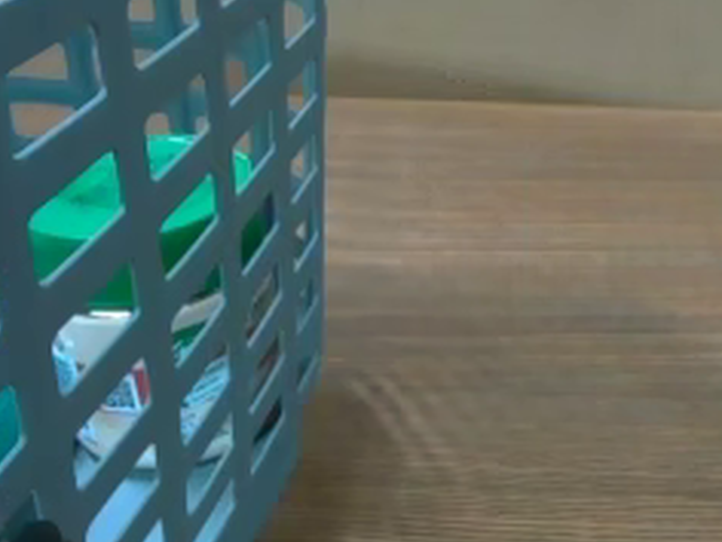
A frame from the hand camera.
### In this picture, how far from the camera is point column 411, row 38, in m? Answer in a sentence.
Seen from the camera, point column 411, row 38 lies at a depth of 0.629m.

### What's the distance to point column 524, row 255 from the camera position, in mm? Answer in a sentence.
The distance from the camera to point column 524, row 255 is 469mm.

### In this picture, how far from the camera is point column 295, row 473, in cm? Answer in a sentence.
Relative to the camera, point column 295, row 473 sits at a depth of 36.3cm.

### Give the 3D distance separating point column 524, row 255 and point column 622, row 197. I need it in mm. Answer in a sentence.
Taking depth into account, point column 524, row 255 and point column 622, row 197 are 77mm apart.

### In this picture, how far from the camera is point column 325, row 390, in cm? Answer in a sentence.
The depth of point column 325, row 390 is 39.9cm.

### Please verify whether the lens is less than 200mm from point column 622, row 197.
nope

